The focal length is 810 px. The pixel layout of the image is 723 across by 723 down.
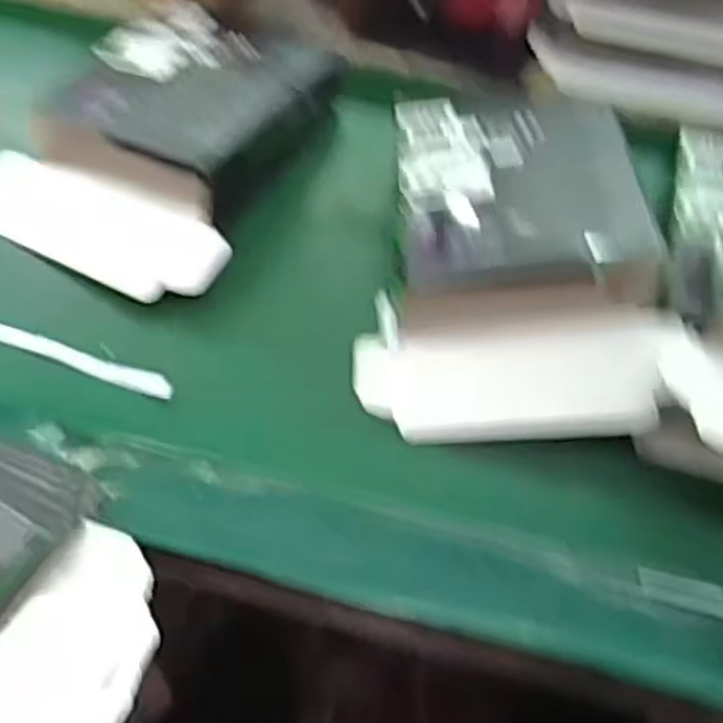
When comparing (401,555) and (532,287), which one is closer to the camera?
(401,555)

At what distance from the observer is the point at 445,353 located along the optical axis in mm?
525

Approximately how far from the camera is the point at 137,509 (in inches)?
18.37

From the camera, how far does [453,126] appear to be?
0.57 metres

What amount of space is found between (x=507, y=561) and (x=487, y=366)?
0.405 ft

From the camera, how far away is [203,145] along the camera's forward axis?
0.54m

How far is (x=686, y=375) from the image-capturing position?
1.568ft

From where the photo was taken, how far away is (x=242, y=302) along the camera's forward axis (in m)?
0.55

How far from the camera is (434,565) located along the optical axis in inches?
18.52

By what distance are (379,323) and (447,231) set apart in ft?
0.25

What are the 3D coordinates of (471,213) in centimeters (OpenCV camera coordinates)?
(7.3, -9.8, 53.0)

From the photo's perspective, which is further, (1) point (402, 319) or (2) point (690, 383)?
(1) point (402, 319)

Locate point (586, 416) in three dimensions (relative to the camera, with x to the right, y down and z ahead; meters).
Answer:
(0.138, 0.033, 0.497)

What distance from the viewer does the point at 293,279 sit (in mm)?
562

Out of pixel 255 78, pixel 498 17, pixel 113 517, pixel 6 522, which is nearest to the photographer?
pixel 6 522

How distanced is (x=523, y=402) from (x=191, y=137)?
0.934 feet

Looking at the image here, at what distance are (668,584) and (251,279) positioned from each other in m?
0.32

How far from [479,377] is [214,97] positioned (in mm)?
282

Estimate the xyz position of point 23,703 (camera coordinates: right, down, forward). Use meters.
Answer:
(-0.159, 0.160, 0.393)

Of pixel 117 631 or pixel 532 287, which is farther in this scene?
pixel 532 287

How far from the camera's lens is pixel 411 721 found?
1.12 metres

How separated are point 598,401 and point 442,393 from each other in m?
0.10

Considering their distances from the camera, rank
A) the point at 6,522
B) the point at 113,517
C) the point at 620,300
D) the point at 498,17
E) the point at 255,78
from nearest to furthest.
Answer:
1. the point at 6,522
2. the point at 113,517
3. the point at 620,300
4. the point at 255,78
5. the point at 498,17
